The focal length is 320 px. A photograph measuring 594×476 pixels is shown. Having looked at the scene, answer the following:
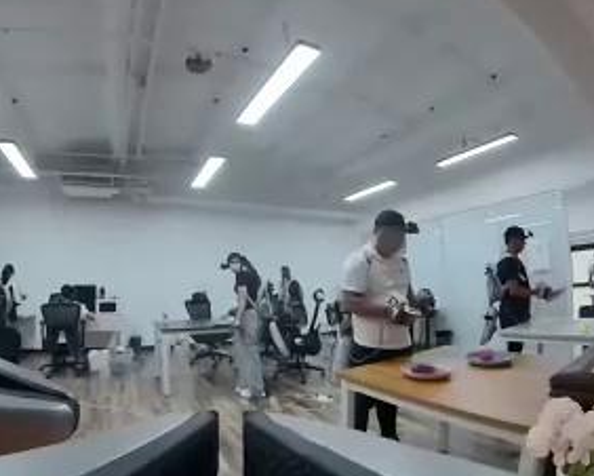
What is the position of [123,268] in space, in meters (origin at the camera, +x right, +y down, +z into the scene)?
(-2.875, 0.502, 4.761)

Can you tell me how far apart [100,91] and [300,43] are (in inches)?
96.97

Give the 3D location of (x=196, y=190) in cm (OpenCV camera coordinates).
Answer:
(-176.0, -86.1, 544.2)

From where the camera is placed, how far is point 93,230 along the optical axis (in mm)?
4623

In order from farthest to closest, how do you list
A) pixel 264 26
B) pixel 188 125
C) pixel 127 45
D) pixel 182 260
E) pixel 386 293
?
pixel 182 260 → pixel 188 125 → pixel 264 26 → pixel 127 45 → pixel 386 293

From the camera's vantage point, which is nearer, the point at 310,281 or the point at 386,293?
the point at 386,293

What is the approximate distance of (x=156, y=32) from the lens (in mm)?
2312

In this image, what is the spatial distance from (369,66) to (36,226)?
549.1cm

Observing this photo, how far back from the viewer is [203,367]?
426.9 centimetres

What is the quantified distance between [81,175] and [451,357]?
5.24 meters

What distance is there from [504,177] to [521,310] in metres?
2.65

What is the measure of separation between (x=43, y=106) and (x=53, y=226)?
223.1 cm

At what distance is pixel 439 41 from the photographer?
3191mm

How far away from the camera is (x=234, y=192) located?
226.26 inches

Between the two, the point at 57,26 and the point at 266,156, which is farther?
the point at 266,156

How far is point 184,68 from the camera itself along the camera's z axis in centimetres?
313.5

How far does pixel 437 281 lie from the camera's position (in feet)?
18.40

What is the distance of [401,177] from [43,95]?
19.973ft

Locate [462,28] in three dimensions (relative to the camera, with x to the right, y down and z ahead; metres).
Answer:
(1.812, -2.180, 2.974)

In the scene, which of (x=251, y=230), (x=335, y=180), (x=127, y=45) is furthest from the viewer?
(x=335, y=180)

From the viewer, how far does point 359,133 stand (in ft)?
17.22

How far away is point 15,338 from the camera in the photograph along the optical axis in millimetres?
1213

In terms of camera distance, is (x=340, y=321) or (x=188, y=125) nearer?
(x=340, y=321)
